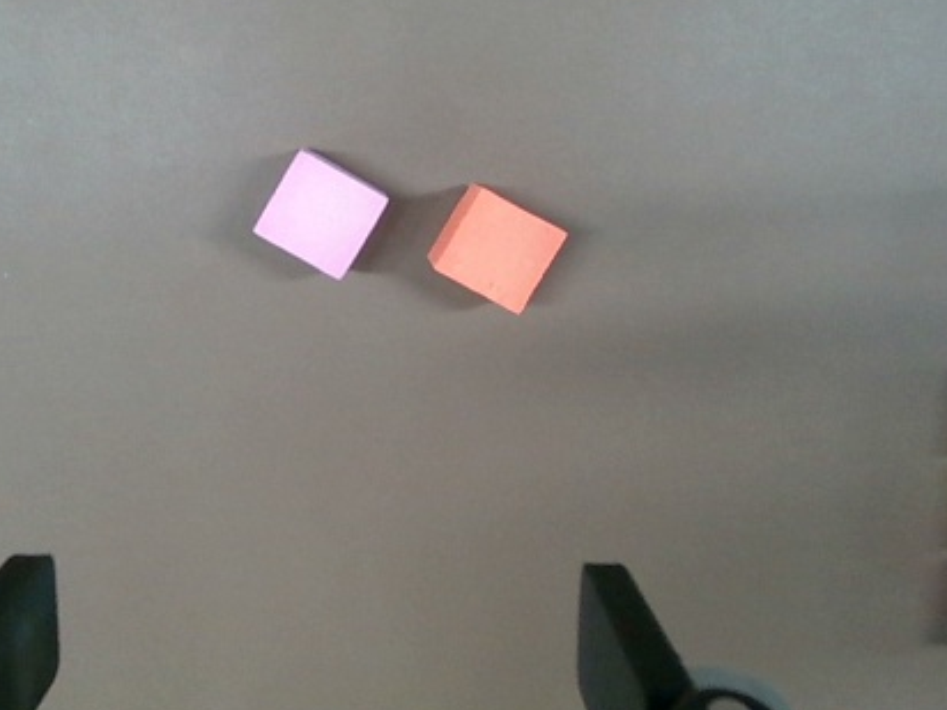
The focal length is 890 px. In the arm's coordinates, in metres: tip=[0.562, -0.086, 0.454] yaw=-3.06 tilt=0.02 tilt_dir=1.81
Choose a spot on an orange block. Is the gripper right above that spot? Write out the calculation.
Orange block: pixel (493, 247)
Where the gripper would land: (358, 289)
Gap right in the picture ≈ 0.085 m
Gap up in the picture ≈ 0.033 m
Picture right, in the arm's axes = (cos(yaw), sin(yaw)) = (cos(-3.06), sin(-3.06)) = (-0.997, -0.082)
Picture up, in the arm's axes = (-sin(yaw), cos(yaw)) = (0.082, -0.997)
Move = gap right × picture right + gap up × picture up = 0.085 × (-0.997, -0.082) + 0.033 × (0.082, -0.997) = (-0.082, -0.040) m
New position = tip + move = (0.562, -0.086) + (-0.082, -0.040) = (0.480, -0.126) m
Distance to move = √((-0.082)² + (-0.040)²) = 0.091 m
Lined up (within 0.02 m)? 0.091 ≥ 0.02, so no
